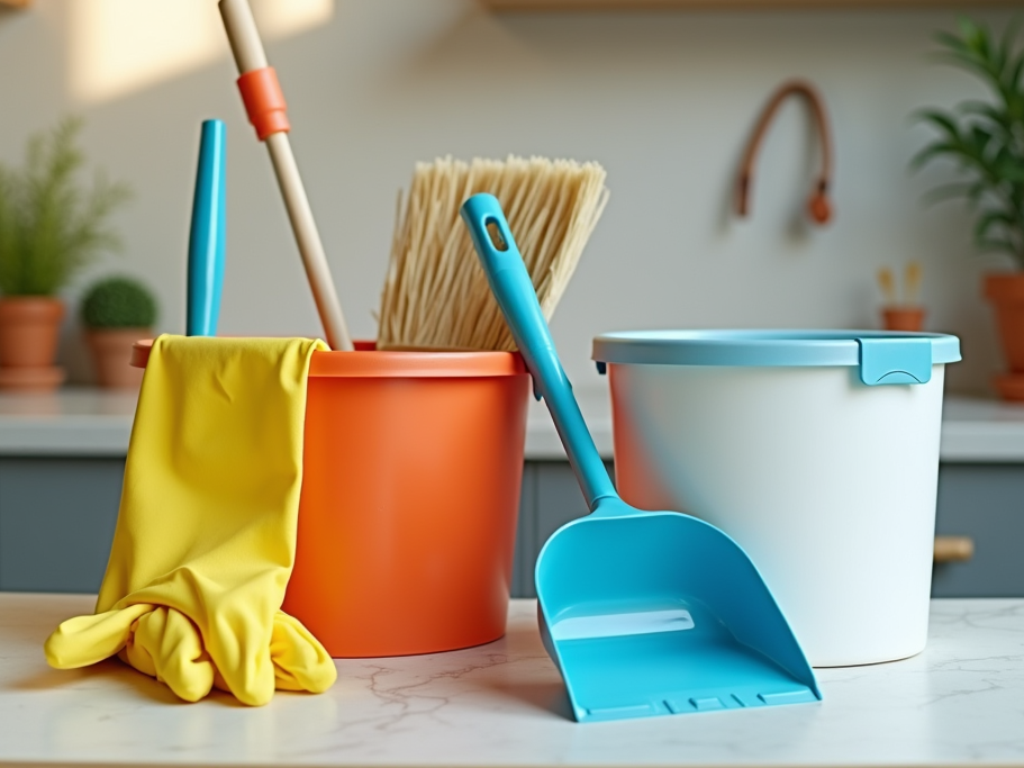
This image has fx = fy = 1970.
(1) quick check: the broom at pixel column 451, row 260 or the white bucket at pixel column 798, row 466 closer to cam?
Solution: The white bucket
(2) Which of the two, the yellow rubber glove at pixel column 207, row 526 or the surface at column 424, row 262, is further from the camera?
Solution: The surface at column 424, row 262
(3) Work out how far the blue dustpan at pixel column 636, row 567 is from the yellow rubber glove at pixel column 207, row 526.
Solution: 28.9 cm
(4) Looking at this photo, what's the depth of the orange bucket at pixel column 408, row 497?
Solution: 133.9 cm
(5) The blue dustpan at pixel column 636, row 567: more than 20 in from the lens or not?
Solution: Yep
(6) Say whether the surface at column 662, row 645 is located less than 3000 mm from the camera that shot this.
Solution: Yep
